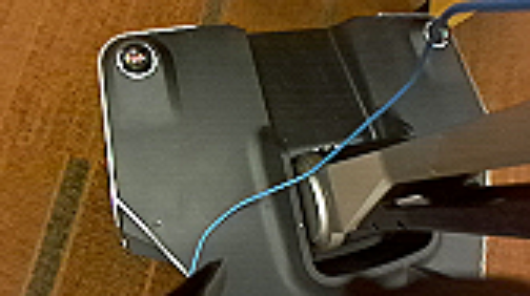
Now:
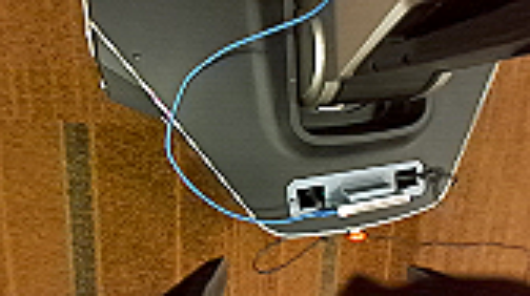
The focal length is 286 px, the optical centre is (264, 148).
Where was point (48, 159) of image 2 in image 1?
[42, 188]
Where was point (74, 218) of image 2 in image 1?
[40, 256]
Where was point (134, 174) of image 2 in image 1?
hidden
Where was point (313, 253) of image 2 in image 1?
out of view
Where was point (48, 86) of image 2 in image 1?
[69, 123]
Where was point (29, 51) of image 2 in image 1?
[65, 92]
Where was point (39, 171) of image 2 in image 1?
[28, 198]
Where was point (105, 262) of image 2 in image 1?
out of view
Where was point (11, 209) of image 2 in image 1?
out of view
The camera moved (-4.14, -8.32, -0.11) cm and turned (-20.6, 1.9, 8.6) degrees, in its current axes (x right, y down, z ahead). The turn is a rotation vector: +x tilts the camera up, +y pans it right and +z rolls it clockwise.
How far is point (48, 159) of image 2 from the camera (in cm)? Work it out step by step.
In image 1: (42, 188)
Lens distortion: small
With the camera's turn undone = (42, 188) rotated by (20.6, -1.9, -8.6) degrees = (29, 119)
Shift in y = 119 − 159 = -40 px
Pixels from centre = 119 − 148 = -29 px
Depth = (focal length × move down − pixels from centre × move ahead) ÷ shift = (286 × (-8.32) − (-29) × (-0.11)) ÷ (-40) = (-2379.52 − 3.19) ÷ (-40) = -2382.71 ÷ (-40) = 59.6 cm
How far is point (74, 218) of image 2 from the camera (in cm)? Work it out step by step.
In image 1: (40, 256)
Lens distortion: small
With the camera's turn undone = (40, 256) rotated by (20.6, -1.9, -8.6) degrees = (54, 180)
Shift in y = 180 − 218 = -38 px
Pixels from centre = 180 − 148 = 32 px
Depth = (focal length × move down − pixels from centre × move ahead) ÷ shift = (286 × (-8.32) − 32 × (-0.11)) ÷ (-38) = (-2379.52 − (-3.52)) ÷ (-38) = -2376 ÷ (-38) = 62.5 cm
